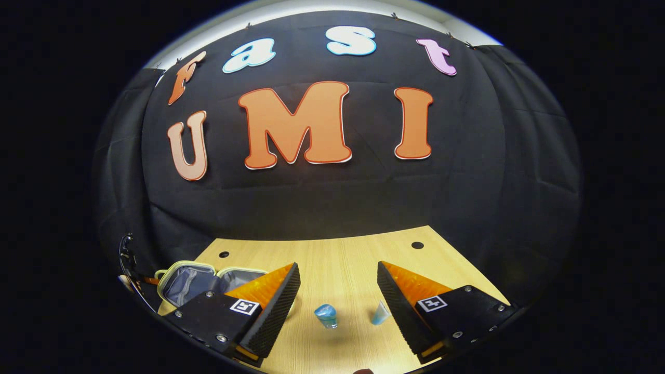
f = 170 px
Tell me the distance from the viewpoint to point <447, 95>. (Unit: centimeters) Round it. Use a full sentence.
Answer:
From the viewpoint of this photo, point <447, 95> is 47 centimeters away.
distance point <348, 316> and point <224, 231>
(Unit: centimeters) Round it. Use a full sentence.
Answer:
As the crow flies, point <348, 316> to point <224, 231> is 67 centimeters.
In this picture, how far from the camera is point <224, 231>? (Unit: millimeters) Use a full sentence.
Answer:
The estimated depth of point <224, 231> from the camera is 658 millimeters.
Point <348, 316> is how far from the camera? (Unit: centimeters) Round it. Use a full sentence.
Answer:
The z-distance from the camera to point <348, 316> is 34 centimeters.
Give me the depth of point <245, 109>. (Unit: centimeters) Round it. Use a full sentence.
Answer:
The camera is separated from point <245, 109> by 44 centimeters.
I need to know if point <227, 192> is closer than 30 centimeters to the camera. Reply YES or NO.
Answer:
NO.
